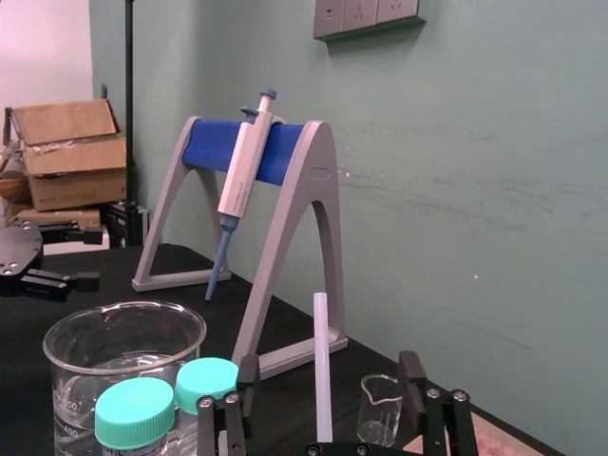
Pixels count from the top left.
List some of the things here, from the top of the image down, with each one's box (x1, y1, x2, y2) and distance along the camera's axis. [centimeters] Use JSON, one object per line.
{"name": "black metal pole", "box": [125, 0, 140, 246], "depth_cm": 113.6}
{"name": "pipette", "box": [205, 89, 283, 304], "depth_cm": 40.3}
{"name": "cardboard box", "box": [10, 100, 126, 212], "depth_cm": 157.6}
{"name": "gray blue pipette stand", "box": [132, 118, 348, 378], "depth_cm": 36.6}
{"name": "cardboard box", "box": [16, 208, 101, 229], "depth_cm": 160.8}
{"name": "small glass beaker", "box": [43, 301, 206, 456], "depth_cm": 25.7}
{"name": "bottle with turquoise cap", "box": [176, 357, 238, 456], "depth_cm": 19.5}
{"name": "small glass beaker", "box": [357, 374, 402, 446], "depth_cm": 31.3}
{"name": "bottle with turquoise cap", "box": [95, 377, 175, 456], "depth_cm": 16.1}

